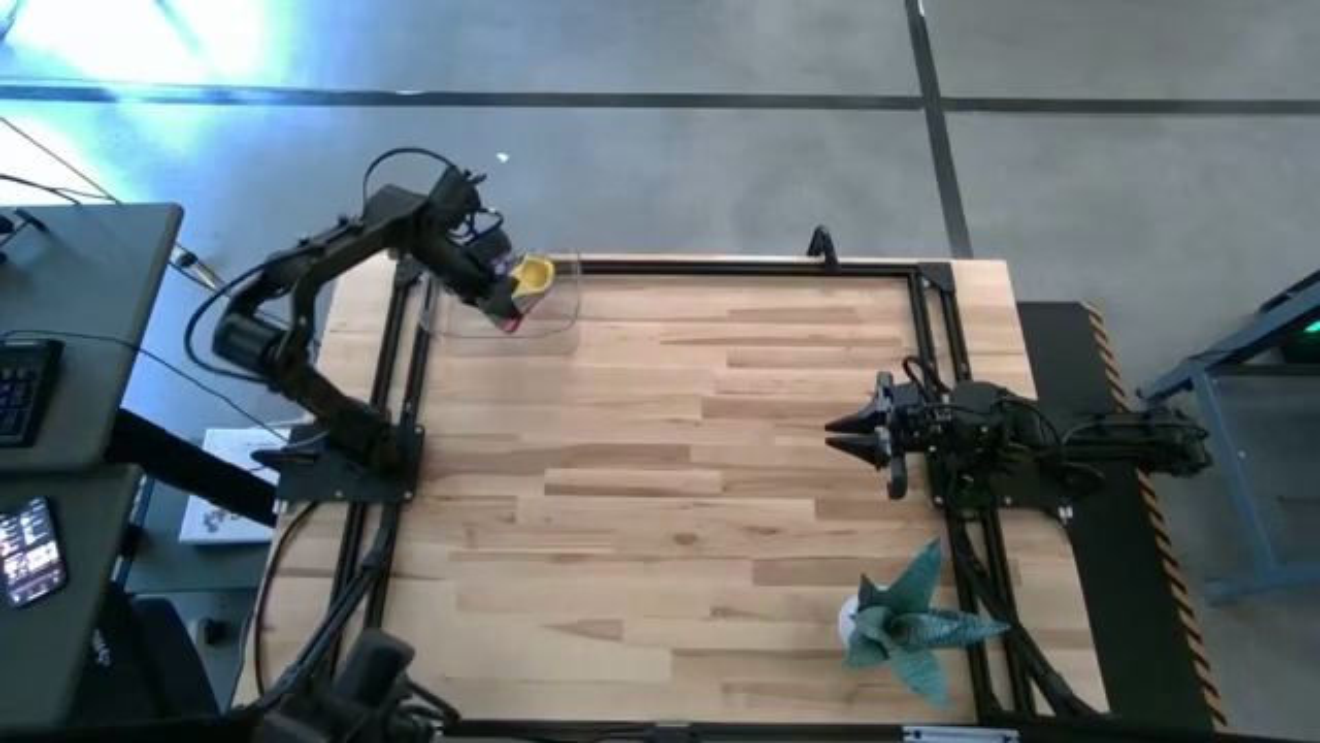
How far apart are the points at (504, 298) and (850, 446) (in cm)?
51.9
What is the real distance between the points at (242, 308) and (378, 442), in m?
0.28
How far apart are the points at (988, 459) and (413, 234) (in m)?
0.82
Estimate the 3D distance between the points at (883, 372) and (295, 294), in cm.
74.3
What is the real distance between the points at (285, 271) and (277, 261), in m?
0.02
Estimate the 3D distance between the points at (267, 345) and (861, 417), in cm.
72.6
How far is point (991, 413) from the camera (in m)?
0.78
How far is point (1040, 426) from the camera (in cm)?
83.4
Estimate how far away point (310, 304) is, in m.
0.72
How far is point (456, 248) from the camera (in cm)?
92.7
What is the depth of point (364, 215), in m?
0.80
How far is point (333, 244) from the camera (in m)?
0.74
